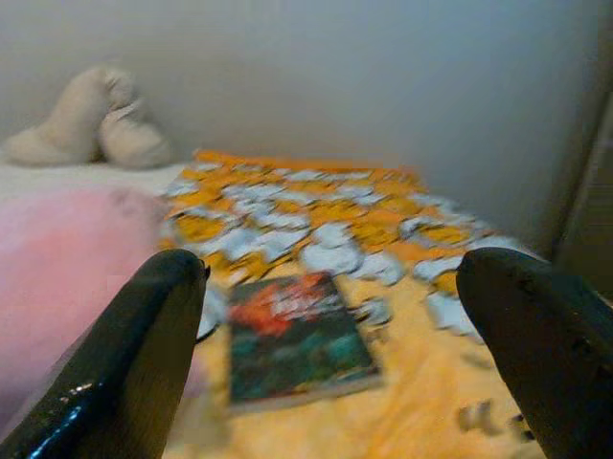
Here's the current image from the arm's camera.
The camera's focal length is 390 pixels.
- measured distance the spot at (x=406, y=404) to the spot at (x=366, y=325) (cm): 10.3
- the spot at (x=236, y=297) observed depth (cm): 48.2
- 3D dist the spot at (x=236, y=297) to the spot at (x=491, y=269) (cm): 42.2
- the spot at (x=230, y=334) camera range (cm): 41.8
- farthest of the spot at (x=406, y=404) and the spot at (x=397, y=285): spot at (x=397, y=285)
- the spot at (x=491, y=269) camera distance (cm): 8.7
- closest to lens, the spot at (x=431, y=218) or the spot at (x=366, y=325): spot at (x=366, y=325)
